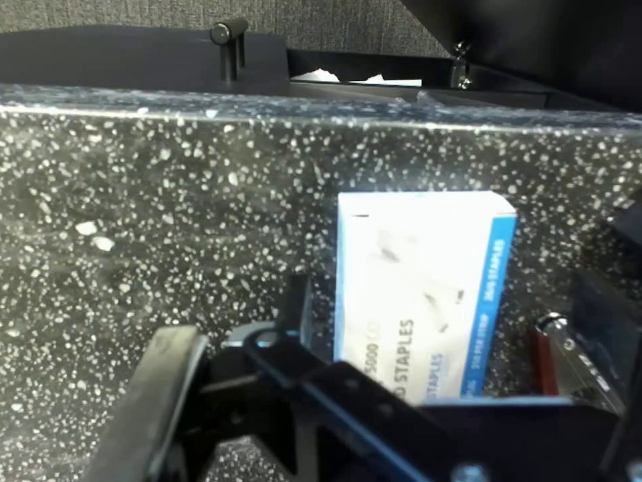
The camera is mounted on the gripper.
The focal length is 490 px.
| lens-to-point at (516, 341) distance | 20 centimetres |
| lens-to-point at (294, 296) distance | 14 centimetres |
| lens-to-point at (223, 263) distance | 18 centimetres |
| lens-to-point at (184, 368) distance | 10 centimetres |
| lens-to-point at (366, 147) distance | 16 centimetres |
| lens-to-point at (314, 280) distance | 18 centimetres |
